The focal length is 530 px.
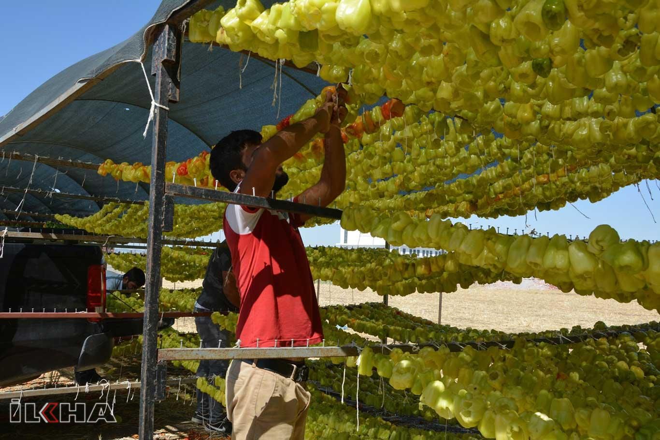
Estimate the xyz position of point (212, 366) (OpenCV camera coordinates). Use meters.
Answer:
(-1.03, 1.27, 4.60)

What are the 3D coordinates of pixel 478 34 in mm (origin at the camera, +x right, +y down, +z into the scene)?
(392, -490, 1396)

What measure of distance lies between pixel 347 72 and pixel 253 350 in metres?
1.25

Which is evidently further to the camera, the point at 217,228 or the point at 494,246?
the point at 217,228

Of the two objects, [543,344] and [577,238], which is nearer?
[577,238]

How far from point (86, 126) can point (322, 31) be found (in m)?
6.61

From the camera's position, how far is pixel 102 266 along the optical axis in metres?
4.48

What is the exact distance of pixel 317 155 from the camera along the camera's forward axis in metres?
3.10

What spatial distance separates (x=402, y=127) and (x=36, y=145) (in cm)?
712

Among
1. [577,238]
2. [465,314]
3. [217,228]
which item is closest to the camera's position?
[577,238]

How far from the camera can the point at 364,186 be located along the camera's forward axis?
13.7ft

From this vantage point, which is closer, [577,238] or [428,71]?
[428,71]

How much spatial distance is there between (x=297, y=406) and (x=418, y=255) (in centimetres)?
248

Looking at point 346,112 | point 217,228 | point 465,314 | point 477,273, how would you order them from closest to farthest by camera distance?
1. point 346,112
2. point 477,273
3. point 217,228
4. point 465,314

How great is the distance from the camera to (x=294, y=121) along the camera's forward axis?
2.88m

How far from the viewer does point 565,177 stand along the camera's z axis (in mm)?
3938

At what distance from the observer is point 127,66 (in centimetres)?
407

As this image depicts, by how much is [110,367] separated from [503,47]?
726 centimetres

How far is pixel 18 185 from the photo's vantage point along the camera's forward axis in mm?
12945

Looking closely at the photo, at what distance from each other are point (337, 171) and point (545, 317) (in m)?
14.9

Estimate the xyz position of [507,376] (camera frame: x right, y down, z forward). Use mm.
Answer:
(715, 631, 2131)

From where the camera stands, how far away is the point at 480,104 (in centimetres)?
203

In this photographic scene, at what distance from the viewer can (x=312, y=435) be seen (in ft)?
9.71
